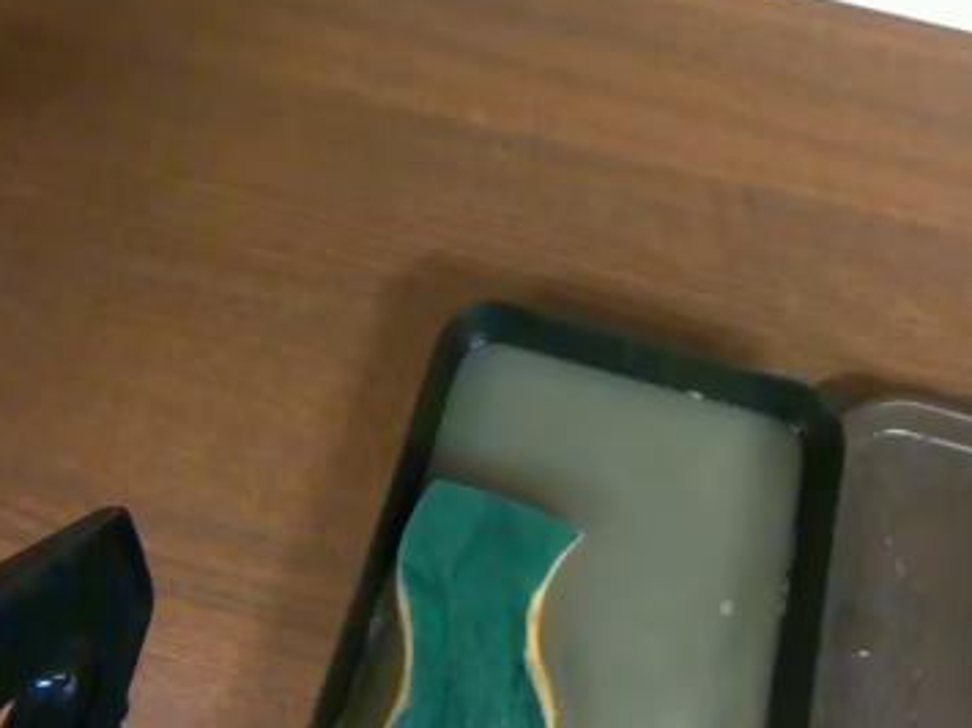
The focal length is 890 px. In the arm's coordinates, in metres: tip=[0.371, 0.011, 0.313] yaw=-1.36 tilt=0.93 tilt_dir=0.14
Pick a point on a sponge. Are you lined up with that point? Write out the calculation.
Sponge: at (466, 608)
Spot straight below the gripper: (518, 656)
Error right in the picture ≈ -0.021 m
Error up in the picture ≈ 0.018 m
Picture right, in the arm's axes = (cos(yaw), sin(yaw)) = (cos(-1.36), sin(-1.36)) = (0.209, -0.978)
Picture up, in the arm's axes = (-sin(yaw), cos(yaw)) = (0.978, 0.209)
Move = error right * picture right + error up * picture up = -0.021 * (0.209, -0.978) + 0.018 * (0.978, 0.209) = (0.013, 0.024) m
Goal = tip + move = (0.371, 0.011) + (0.013, 0.024) = (0.384, 0.035) m
Length of the move = sqrt(0.013^2 + 0.024^2) = 0.027 m
Lined up (within 0.02 m)? 0.027 >= 0.02, so no
